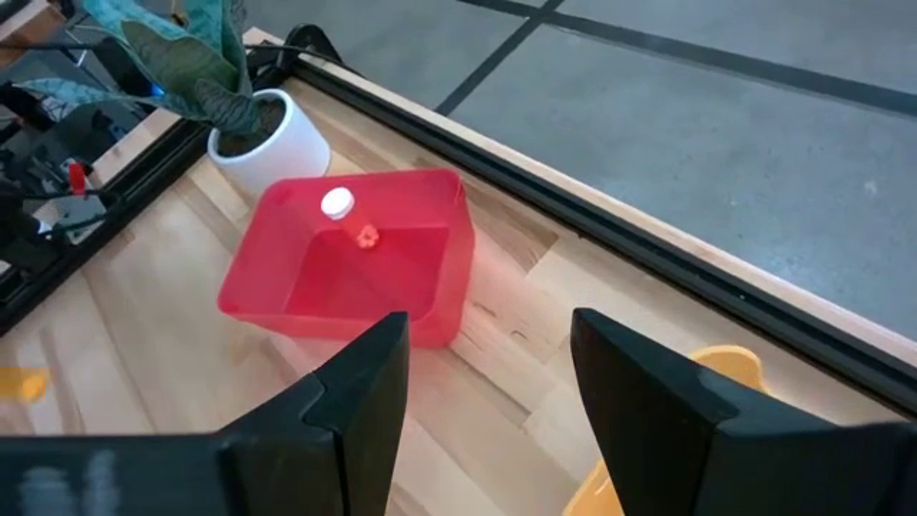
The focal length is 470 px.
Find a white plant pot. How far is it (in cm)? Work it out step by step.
Position in the image: (291, 155)
Edges: (233, 181), (307, 119)
Size in pixels = √((307 - 233)² + (181 - 119)²) = 97 px
Real size ≈ 9.4 cm
Depth = focal length × real size / size in pixels = 470 × 9.4 / 97 = 45.5 cm
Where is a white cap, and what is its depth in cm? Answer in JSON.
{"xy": [338, 198], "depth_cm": 37.6}
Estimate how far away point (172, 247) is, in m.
0.519
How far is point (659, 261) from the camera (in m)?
0.317
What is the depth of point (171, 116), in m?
0.648
